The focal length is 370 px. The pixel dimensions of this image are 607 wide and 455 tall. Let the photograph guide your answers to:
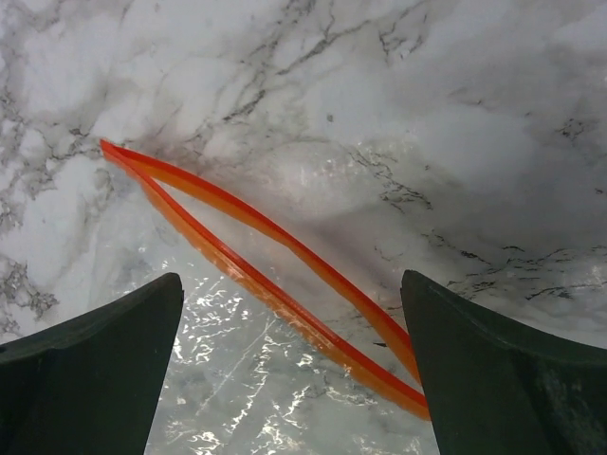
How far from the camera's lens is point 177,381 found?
28.5cm

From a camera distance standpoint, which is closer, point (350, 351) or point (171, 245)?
point (350, 351)

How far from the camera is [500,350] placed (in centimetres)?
7.4

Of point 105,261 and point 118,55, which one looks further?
point 105,261

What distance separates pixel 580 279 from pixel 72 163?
1.053ft

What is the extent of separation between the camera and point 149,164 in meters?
0.208

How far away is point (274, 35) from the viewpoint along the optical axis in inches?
6.67

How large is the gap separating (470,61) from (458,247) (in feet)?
0.234

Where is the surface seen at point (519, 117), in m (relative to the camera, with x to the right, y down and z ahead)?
(0.076, -0.040, 0.131)

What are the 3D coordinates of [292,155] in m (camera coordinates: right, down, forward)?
(-0.007, -0.036, 0.182)

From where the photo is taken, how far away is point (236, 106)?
7.49 inches

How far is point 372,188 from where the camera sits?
16.5cm

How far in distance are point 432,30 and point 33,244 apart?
382mm

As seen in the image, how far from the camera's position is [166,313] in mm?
129

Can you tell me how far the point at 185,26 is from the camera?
0.635 ft

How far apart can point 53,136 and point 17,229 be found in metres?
0.135

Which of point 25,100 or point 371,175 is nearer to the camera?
point 371,175

